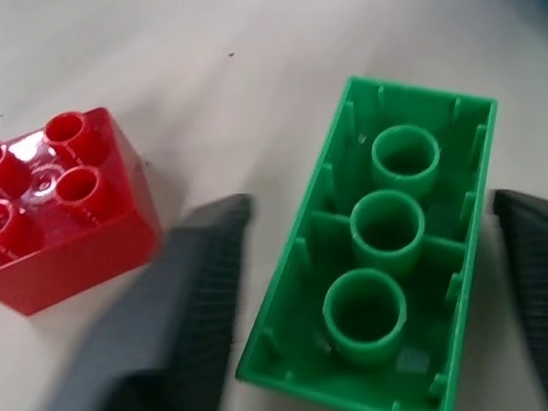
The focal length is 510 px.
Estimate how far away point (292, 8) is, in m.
0.154
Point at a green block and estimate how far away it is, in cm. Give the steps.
Location: (321, 346)
Edge pixels: (288, 238), (473, 269)
Apparent size = √((473 − 288)² + (269 − 238)²) = 188 px
Actual size ≈ 3.0 cm
Distance = focal length × actual size ÷ apparent size = 510 × 3.0 ÷ 188 = 8.1 cm
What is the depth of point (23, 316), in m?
0.103
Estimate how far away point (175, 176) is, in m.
0.117
